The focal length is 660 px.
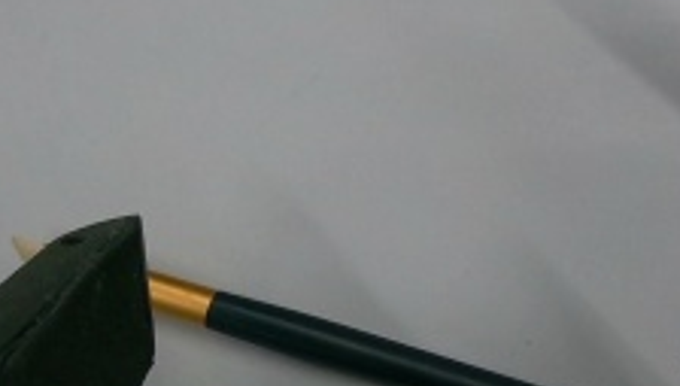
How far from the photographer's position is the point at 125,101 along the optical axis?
0.490ft

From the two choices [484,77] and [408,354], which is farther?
[484,77]

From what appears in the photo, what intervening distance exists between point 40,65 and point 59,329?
0.10 m

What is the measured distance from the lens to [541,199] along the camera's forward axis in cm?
13.4

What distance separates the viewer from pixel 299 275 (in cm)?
12.9

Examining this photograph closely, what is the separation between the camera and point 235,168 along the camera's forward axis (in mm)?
140

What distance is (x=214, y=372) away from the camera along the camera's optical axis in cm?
12.1

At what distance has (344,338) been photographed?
0.12 m

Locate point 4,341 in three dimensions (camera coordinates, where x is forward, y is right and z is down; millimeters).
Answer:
(62, -31, 14)

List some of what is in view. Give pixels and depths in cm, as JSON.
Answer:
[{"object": "dark pencil", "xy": [435, 378], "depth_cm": 11.5}]

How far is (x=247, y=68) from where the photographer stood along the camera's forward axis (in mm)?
152

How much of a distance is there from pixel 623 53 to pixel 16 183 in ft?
0.45

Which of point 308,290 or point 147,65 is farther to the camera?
point 147,65

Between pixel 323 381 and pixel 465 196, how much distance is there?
0.05 meters

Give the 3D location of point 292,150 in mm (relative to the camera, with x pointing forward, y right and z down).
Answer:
(142, -10, -9)

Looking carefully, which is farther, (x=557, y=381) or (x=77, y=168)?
(x=77, y=168)

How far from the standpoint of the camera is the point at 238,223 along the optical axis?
0.13m
